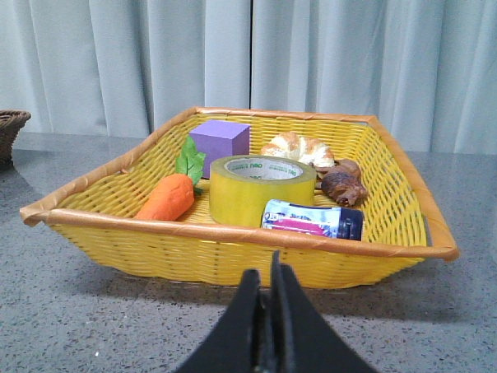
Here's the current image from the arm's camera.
Input: To make more packing room between the gripper and the toy carrot, which direction should the toy carrot be pushed, as seen from the camera, left or right?
Output: Left
Input: Suppose a grasp at the current spot misses the toy carrot. Seen from the camera, which side of the empty grasp is the toy carrot on, right or left?
Output: Left
